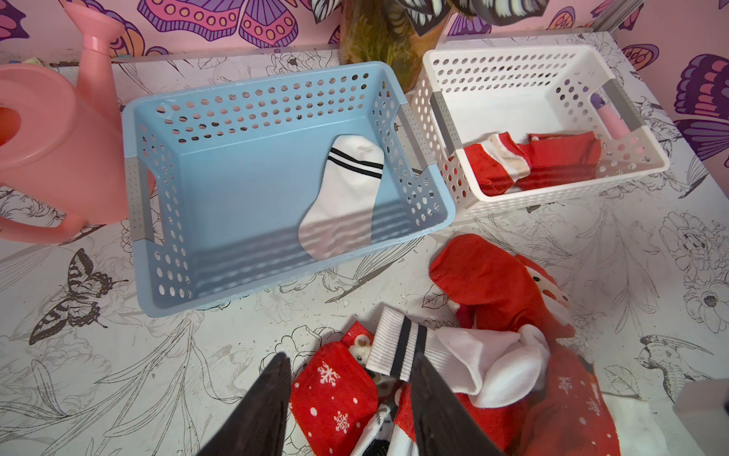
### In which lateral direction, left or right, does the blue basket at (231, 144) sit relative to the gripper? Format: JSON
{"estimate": "left"}

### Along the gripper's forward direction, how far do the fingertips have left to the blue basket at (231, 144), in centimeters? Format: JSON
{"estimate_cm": 29.2}

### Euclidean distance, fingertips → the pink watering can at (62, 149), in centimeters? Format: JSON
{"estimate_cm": 28.3}

